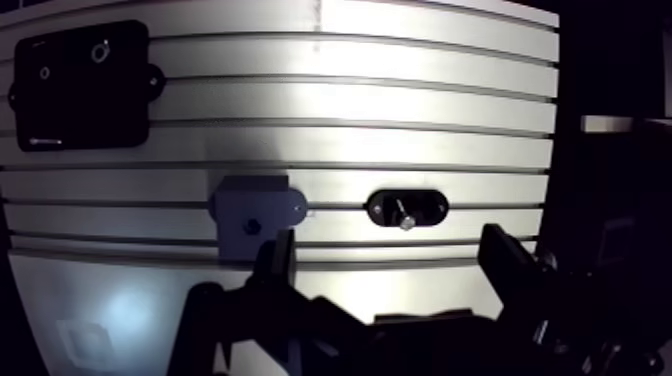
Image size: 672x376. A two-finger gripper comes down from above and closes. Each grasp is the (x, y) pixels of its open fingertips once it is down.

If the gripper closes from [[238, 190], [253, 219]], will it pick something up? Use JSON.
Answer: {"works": false, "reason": "too_narrow"}

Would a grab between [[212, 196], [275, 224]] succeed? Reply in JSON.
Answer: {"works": true}

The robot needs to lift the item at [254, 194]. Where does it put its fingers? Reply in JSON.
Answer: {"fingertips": [[210, 201], [279, 222]]}

